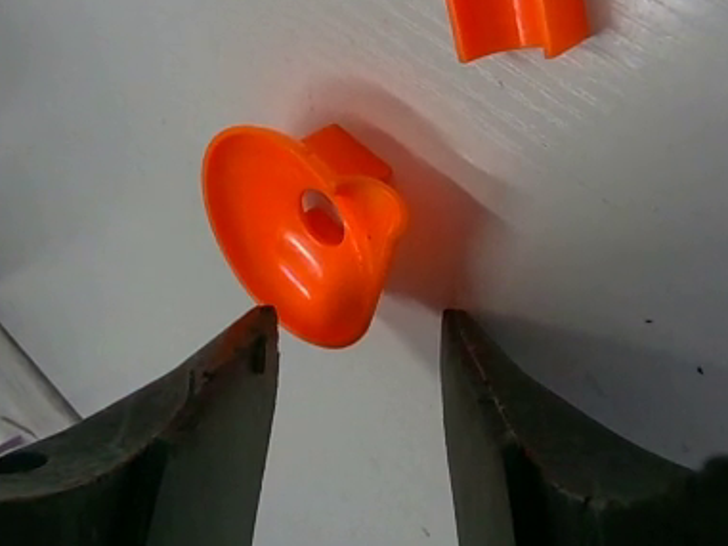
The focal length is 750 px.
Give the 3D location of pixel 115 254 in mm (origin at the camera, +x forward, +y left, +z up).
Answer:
(261, 86, 6)

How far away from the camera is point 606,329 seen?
12.2 centimetres

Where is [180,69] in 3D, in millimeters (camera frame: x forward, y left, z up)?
(173, 43, 47)

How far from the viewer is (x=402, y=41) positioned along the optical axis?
121 mm

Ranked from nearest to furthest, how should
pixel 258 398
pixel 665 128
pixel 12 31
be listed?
pixel 665 128, pixel 258 398, pixel 12 31

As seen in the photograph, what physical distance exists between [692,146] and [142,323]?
0.729 feet

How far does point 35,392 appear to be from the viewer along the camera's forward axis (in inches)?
18.01

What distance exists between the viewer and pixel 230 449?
107 mm

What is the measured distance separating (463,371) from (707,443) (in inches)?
1.71

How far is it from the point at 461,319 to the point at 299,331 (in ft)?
0.127

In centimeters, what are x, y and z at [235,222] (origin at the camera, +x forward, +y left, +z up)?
(15.6, 2.6, 1.1)

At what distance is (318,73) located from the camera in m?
0.140

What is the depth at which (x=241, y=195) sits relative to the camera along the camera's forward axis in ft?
0.496

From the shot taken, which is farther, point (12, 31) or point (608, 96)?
point (12, 31)

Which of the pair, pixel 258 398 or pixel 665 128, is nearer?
pixel 665 128

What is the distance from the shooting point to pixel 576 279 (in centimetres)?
12.1

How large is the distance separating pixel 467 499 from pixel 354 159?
65 mm

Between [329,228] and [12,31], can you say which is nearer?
[329,228]

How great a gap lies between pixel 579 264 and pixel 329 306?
0.052 meters

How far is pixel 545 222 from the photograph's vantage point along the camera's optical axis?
11.9 cm

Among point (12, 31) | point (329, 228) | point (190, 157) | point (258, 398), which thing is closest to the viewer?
point (258, 398)

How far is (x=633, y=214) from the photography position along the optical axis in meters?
0.107

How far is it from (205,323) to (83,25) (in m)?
0.094
